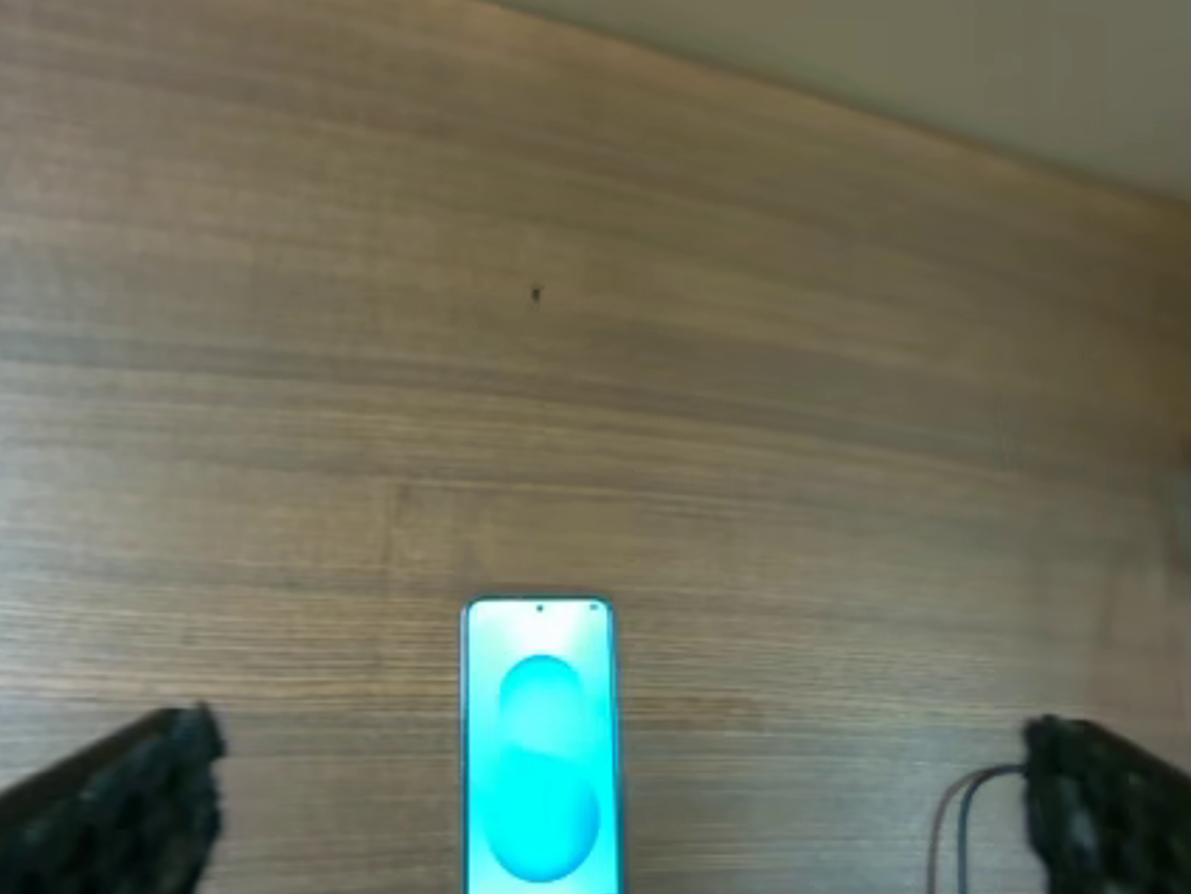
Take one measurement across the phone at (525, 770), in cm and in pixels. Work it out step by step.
True size: about 6.9 cm
Edges: (465, 771), (619, 769)
Size in the image = sqrt((619 - 465)^2 + (771 - 769)^2) = 154 px
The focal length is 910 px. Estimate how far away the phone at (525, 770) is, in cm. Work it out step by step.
Distance = focal length * true size / size in the image = 910 * 6.9 / 154 = 40.8 cm
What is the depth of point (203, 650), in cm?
36.8
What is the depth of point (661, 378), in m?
0.482
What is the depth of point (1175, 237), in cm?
67.8
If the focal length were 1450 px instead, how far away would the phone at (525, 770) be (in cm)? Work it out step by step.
Distance = focal length * true size / size in the image = 1450 * 6.9 / 154 = 65.0 cm
